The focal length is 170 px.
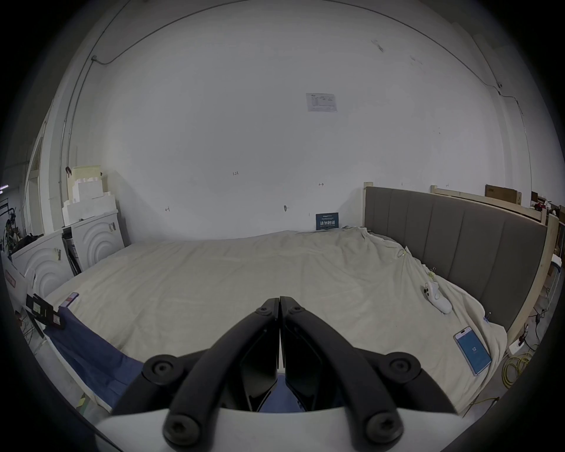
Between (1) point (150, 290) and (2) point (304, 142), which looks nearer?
(1) point (150, 290)

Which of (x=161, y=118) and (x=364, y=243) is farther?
(x=161, y=118)

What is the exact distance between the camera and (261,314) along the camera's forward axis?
0.269 feet

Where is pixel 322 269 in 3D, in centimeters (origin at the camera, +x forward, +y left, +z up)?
(63.3, -15.6, -17.1)

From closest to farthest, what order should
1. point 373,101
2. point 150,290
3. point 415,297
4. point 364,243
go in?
1. point 415,297
2. point 150,290
3. point 364,243
4. point 373,101

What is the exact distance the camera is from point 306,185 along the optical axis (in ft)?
3.761

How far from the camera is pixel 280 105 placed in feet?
3.252

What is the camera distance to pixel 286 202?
117.5cm

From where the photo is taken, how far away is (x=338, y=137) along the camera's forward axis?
1.058m

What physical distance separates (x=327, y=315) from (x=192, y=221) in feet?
3.863

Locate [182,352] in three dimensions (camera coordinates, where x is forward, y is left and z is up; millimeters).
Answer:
(287, 247, -313)

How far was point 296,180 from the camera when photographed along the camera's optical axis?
3.734ft

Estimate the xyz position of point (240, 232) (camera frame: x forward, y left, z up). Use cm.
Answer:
(122.0, 31.4, -4.2)

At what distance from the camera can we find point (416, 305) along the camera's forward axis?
0.351 meters

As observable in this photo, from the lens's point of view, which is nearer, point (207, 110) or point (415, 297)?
point (415, 297)

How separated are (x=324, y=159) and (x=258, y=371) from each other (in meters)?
1.212

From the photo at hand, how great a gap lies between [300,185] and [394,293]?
908mm

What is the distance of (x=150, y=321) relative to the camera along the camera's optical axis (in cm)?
36.0

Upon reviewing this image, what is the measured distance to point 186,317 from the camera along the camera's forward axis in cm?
40.7

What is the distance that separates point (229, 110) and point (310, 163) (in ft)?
2.347

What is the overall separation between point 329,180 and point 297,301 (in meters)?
0.912

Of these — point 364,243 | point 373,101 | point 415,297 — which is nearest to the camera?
point 415,297

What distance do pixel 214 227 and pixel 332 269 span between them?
0.939 metres
